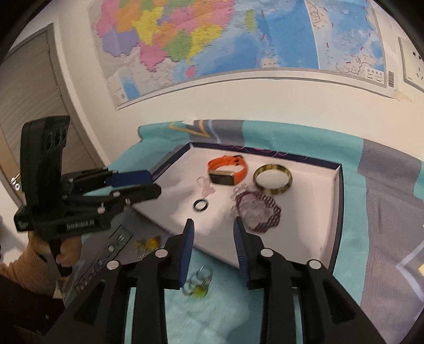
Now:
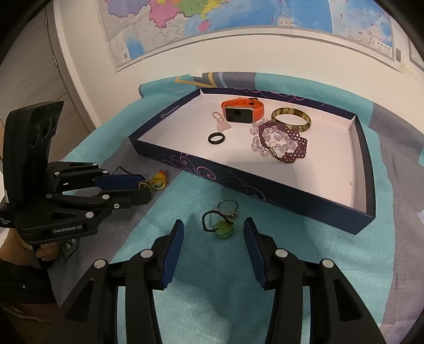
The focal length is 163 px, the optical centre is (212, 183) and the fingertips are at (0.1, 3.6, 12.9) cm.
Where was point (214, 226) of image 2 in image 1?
[192, 290]
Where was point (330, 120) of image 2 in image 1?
[315, 172]
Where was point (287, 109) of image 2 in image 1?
[270, 166]
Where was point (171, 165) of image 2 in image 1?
[162, 229]
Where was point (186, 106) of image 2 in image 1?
[176, 163]
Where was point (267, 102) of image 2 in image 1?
[251, 158]
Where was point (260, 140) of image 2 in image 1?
[238, 210]
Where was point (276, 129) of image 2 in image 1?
[253, 197]
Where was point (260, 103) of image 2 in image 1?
[243, 161]
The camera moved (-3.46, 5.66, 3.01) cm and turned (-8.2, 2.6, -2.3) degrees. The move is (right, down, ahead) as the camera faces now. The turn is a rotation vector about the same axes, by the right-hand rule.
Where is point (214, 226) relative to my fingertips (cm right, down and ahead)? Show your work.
Same point in image 1: (192, 290)
Lens distortion: too large to triangulate
Estimated depth ~ 13.4 cm
Right of the camera ~ 0.1 cm
Down from the camera ~ 3.7 cm
From the fingertips = (right, down, depth) - fingertips = (0.1, 3.7, 13.4) - (0.1, 3.6, 12.9) = (0.0, 0.1, 0.5) cm
Between the fingers? yes
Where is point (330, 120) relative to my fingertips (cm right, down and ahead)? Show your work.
Same point in image 1: (315, 172)
Lens distortion: too large to triangulate
Estimated depth ~ 19.3 cm
Right of the camera ~ 18.5 cm
Down from the camera ~ -9.8 cm
From the fingertips = (right, down, depth) - fingertips = (18.5, -9.8, 19.3) - (0.1, 3.6, 12.9) = (18.4, -13.4, 6.4) cm
Between the fingers? no
